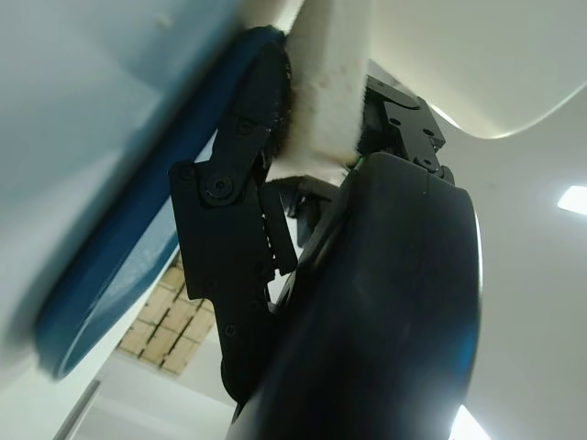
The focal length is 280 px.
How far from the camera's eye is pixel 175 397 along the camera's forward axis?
3.071m

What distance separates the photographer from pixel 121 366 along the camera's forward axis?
301.7 cm

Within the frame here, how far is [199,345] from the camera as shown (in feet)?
10.055

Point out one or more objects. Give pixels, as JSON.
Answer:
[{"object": "slice", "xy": [326, 87]}]

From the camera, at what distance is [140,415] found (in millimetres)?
3032

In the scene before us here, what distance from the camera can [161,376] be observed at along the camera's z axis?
3.064 m
